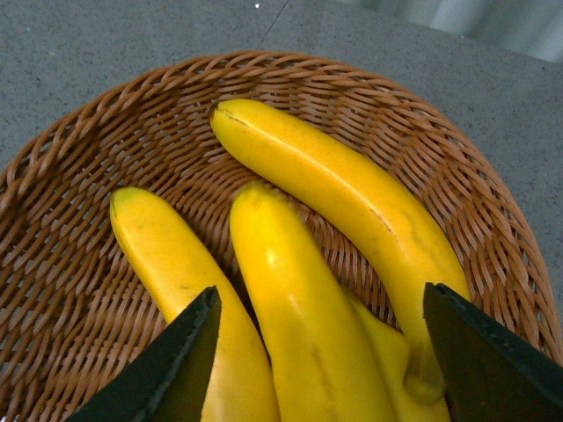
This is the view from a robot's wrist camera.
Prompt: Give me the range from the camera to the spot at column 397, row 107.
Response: 0.206 metres

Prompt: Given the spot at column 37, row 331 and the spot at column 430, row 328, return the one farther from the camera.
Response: The spot at column 37, row 331

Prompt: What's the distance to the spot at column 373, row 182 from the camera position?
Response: 0.190 metres

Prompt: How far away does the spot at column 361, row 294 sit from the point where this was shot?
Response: 0.199 metres

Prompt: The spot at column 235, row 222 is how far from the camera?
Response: 0.184 metres

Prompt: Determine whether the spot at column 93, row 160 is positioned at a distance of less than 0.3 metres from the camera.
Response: Yes

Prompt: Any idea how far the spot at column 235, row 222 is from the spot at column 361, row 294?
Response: 0.083 metres

